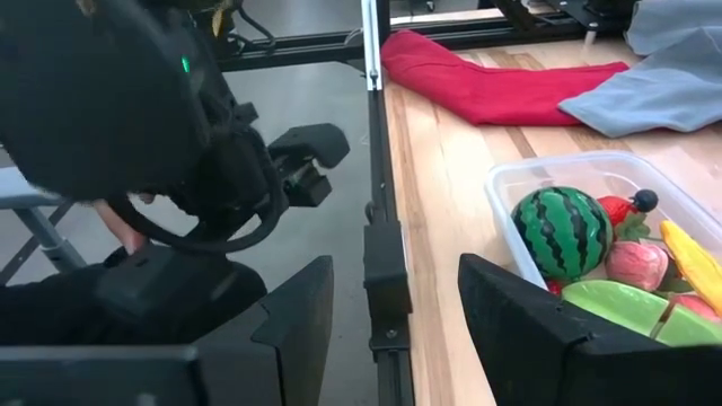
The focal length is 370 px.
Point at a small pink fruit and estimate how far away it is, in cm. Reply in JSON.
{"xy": [637, 261], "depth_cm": 21.1}
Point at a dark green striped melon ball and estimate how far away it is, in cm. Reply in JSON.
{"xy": [562, 224], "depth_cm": 21.6}
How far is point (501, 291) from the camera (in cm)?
7.9
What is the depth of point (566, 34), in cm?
54.2
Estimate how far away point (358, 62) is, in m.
0.555
